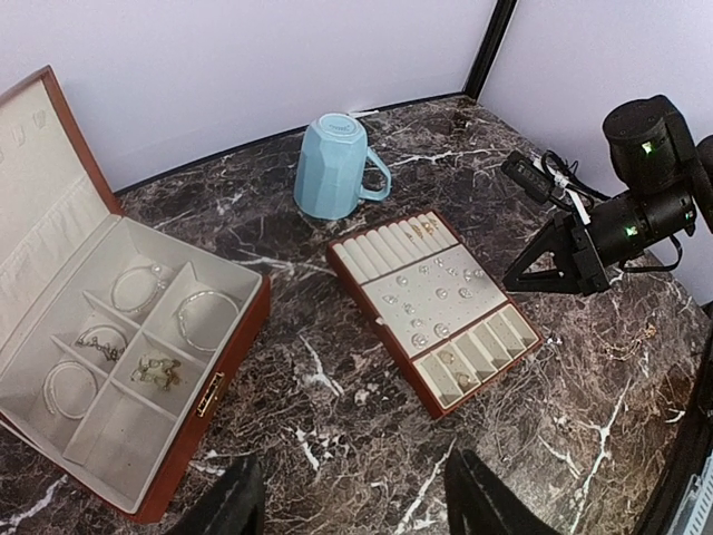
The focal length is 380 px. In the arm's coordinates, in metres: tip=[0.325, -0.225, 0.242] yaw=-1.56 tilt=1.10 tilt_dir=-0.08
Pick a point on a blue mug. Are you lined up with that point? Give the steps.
Blue mug: pixel (335, 153)
Going straight down, the gripper lands at: (304, 507)
Offset right in the image ≈ 0.008 m
Offset up in the image ≈ 0.325 m
Image right, in the arm's axes = (cos(yaw), sin(yaw)) = (cos(-1.56), sin(-1.56)) = (0.011, -1.000)
Image up, in the arm's axes = (-sin(yaw), cos(yaw)) = (1.000, 0.011)
Move = offset right × image right + offset up × image up = 0.008 × (0.011, -1.000) + 0.325 × (1.000, 0.011) = (0.325, -0.004) m
Goal = tip + move = (0.325, -0.225) + (0.325, -0.004) = (0.650, -0.229) m
Distance to move = √(0.325² + (-0.004)²) = 0.325 m
Lined up (within 0.02 m)? 0.325 ≥ 0.02, so no
